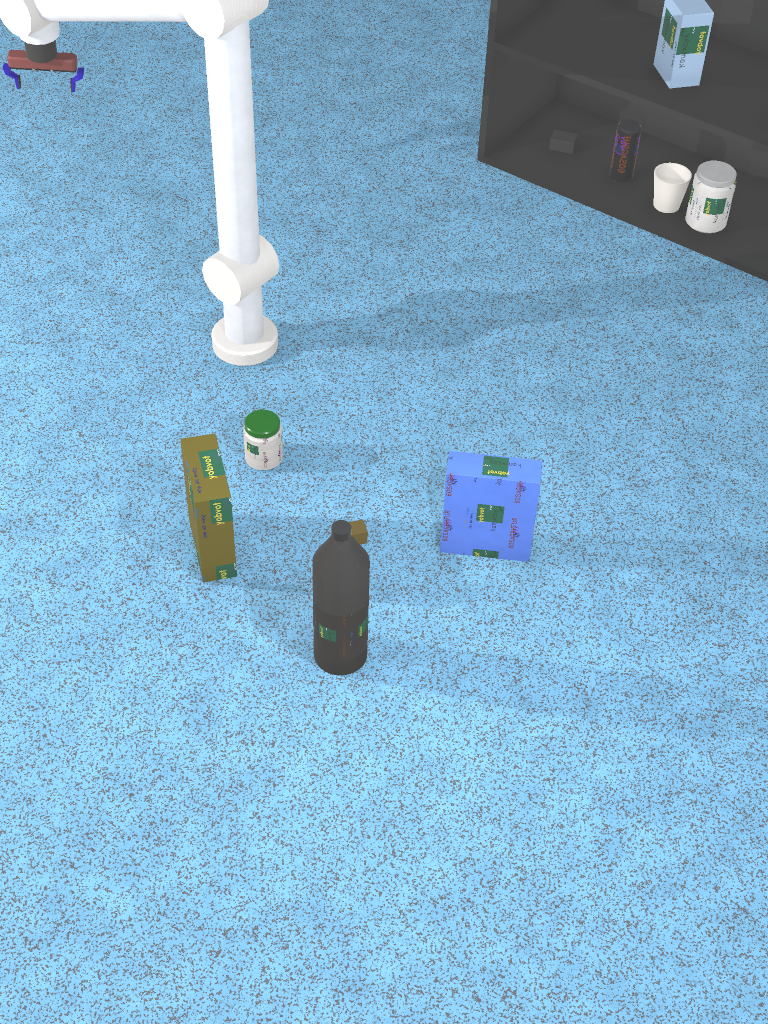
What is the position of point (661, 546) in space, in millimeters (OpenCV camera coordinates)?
(489, 61, 2586)

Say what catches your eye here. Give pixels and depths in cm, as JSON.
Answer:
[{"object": "jar", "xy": [263, 440], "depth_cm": 262.7}, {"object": "box", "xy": [490, 505], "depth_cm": 246.0}]

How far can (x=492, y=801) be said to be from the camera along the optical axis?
222.7cm

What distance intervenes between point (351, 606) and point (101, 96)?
1.814m

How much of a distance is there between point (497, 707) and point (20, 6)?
151.1 cm

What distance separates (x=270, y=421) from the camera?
2636 millimetres

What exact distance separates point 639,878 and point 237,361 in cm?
128.3

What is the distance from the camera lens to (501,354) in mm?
2921

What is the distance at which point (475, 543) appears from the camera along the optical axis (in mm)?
2535

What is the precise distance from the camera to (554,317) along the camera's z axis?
3003mm

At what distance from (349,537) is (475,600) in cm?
38.8

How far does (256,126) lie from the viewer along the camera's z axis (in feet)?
11.306

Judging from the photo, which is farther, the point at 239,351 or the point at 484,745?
the point at 239,351

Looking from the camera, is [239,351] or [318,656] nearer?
[318,656]

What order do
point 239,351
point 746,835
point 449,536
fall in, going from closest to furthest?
point 746,835, point 449,536, point 239,351

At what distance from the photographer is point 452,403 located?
2821 millimetres

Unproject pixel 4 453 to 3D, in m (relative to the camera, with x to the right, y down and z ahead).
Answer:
(-0.699, -0.108, 2.700)

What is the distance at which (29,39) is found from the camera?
8.918 feet
